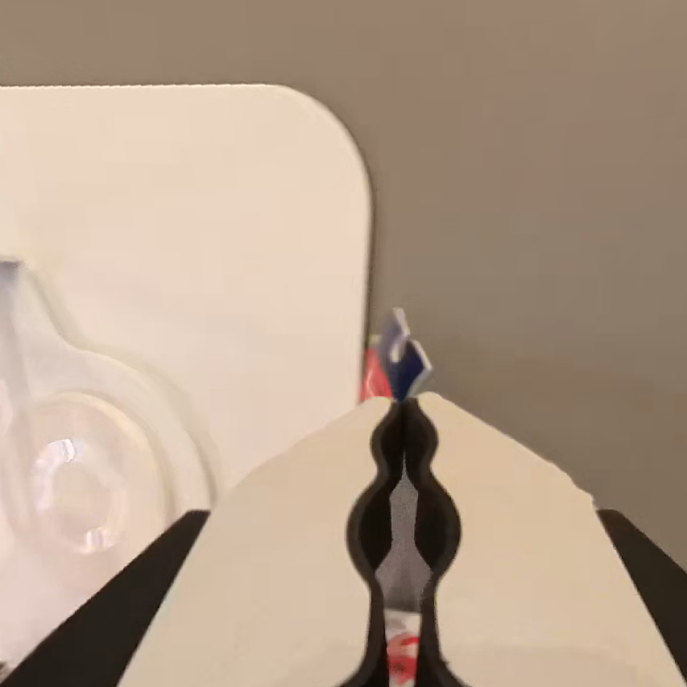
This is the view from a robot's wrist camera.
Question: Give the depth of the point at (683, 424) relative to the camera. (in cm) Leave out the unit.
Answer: 14.1

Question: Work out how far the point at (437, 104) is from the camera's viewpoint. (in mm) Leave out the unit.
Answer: 162

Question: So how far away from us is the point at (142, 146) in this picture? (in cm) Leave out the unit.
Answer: 19.1

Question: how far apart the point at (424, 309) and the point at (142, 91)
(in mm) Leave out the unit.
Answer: 94

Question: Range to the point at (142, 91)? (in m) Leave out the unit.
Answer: 0.189

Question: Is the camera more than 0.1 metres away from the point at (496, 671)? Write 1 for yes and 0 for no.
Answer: 0

